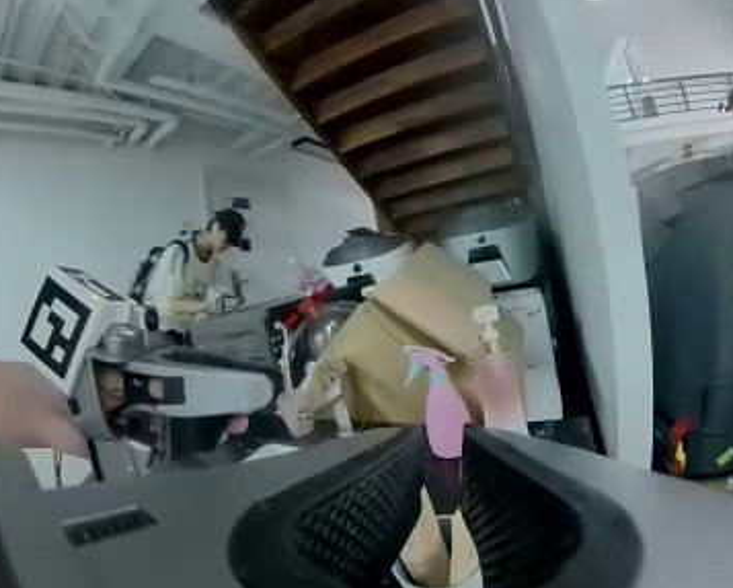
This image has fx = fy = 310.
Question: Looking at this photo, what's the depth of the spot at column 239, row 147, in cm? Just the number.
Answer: 278.2

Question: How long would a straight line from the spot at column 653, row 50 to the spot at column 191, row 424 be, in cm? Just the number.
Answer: 604.9

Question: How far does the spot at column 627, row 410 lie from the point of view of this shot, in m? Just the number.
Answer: 0.590

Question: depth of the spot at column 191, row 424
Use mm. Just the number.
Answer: 233

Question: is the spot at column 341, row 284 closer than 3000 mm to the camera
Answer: Yes

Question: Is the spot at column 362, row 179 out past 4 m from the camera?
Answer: No

